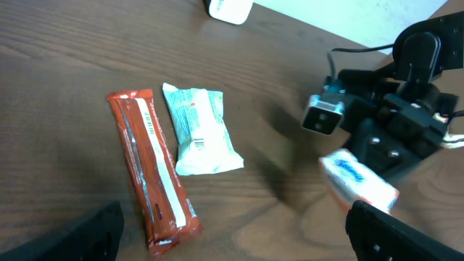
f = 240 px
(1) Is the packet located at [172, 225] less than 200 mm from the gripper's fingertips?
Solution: yep
